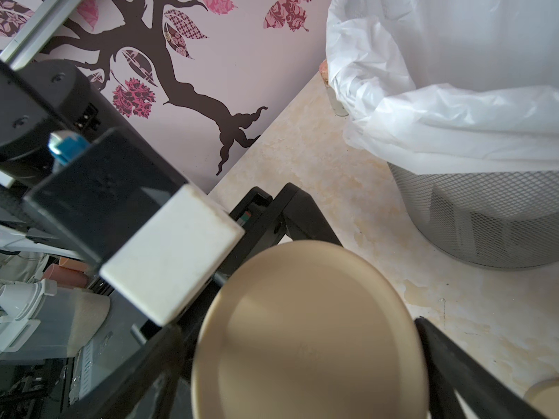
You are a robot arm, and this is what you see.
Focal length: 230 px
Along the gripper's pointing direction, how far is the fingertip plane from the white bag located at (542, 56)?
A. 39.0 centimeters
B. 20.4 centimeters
B. 20.4 centimeters
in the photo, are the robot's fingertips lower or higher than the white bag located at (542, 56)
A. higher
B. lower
B. lower
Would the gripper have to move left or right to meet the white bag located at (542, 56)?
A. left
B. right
B. right
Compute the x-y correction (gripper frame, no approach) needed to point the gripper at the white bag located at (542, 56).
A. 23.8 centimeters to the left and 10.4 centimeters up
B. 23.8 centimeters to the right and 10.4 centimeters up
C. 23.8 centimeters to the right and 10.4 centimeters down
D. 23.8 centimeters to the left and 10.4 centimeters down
B. 23.8 centimeters to the right and 10.4 centimeters up
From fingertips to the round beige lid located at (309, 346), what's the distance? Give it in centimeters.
1.4 centimeters
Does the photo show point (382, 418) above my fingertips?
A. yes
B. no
B. no
